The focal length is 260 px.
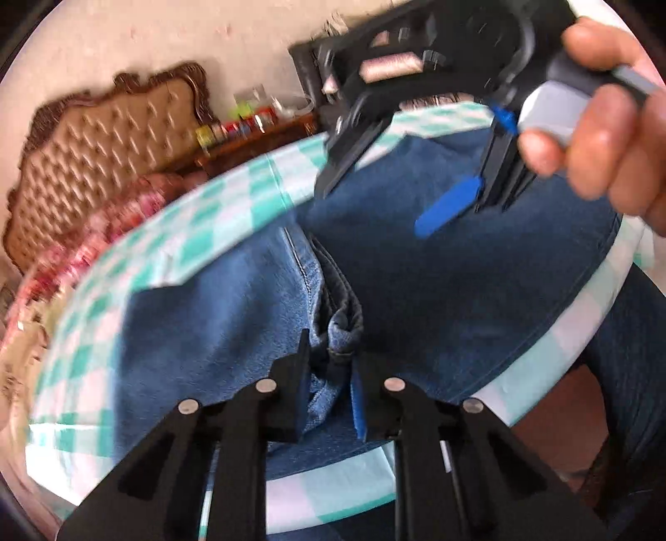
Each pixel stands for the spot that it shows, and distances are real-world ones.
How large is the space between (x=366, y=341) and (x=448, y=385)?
5.4cm

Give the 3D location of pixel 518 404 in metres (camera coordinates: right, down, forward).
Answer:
(0.101, 0.071, 0.098)

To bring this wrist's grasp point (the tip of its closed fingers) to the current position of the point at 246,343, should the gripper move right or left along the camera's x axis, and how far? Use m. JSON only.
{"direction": "left", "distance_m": 0.059}

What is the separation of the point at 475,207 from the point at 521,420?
132 mm

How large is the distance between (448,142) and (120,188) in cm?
164.8

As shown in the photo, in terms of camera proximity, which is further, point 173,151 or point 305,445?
point 173,151

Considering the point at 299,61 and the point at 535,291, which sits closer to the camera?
the point at 535,291

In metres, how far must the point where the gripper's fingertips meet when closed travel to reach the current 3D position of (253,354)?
0.061

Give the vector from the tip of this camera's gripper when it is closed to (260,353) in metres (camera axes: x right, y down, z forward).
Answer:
(-0.047, 0.017, 0.025)

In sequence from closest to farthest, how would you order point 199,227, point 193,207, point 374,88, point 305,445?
1. point 374,88
2. point 305,445
3. point 199,227
4. point 193,207

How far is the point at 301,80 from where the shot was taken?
1.053 metres

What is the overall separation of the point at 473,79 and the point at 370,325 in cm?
14.6

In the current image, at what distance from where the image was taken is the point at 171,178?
0.959 m

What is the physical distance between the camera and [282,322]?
0.166m

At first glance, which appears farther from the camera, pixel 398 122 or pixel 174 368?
pixel 398 122

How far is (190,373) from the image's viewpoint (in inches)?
6.20

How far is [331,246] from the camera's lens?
0.205 meters

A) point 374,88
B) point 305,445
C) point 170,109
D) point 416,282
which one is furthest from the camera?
point 170,109

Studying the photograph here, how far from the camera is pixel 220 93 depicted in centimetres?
108.7

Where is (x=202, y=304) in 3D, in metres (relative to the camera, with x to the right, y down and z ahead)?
(-0.115, 0.028, 0.202)

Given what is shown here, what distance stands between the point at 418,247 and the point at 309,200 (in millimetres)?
132

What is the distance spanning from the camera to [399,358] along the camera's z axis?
132mm

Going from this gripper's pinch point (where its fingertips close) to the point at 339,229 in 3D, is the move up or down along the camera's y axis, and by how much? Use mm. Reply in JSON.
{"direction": "up", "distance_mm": 72}

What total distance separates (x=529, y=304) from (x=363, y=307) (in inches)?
4.36

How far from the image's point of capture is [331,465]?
103mm

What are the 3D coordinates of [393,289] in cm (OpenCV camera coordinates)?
(4.0, 1.0, 16.3)

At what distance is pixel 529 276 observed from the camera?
0.139 meters
